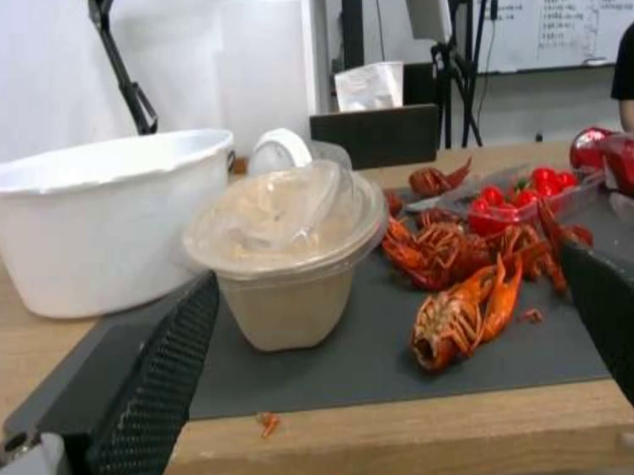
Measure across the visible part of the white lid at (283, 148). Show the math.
Real size: about 6.5 cm
Edge pixels: (251, 155), (306, 144)
Apparent size = sqrt((306 - 251)^2 + (155 - 144)^2) = 56 px
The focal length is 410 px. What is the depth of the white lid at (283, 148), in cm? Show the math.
Distance from the camera = focal length * real size / apparent size = 410 * 6.5 / 56 = 47.6 cm
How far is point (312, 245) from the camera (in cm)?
23.9
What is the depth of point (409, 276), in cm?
33.7
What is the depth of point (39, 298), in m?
0.33
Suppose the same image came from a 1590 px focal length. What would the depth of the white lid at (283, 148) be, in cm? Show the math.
Distance from the camera = focal length * real size / apparent size = 1590 * 6.5 / 56 = 184.6 cm
